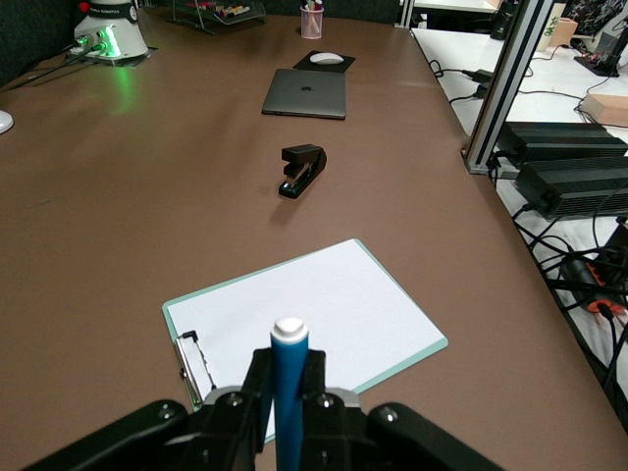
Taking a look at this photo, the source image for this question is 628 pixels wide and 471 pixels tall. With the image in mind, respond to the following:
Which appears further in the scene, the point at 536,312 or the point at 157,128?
the point at 157,128

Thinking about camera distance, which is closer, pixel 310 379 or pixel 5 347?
pixel 310 379

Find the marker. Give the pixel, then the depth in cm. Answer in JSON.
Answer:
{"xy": [289, 393], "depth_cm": 16.4}

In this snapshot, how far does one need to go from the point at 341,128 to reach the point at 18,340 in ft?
2.425

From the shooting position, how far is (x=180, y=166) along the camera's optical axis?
2.455 ft

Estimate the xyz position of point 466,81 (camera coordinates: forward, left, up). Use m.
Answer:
(1.220, -0.485, 0.503)

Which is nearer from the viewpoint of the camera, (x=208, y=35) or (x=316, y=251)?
(x=316, y=251)

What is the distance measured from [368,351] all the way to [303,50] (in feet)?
3.954

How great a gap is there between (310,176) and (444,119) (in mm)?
479

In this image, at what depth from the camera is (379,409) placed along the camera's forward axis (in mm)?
114

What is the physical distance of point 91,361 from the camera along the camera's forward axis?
435 millimetres

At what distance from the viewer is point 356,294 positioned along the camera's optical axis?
0.533 meters

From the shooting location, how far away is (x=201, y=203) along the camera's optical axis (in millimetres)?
665

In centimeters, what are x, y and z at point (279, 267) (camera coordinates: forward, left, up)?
(56.2, 5.5, -4.4)

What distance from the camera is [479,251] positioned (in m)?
0.619

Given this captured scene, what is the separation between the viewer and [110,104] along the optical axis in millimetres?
934

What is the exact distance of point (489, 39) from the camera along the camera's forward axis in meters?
1.645

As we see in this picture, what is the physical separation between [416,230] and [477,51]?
1204mm
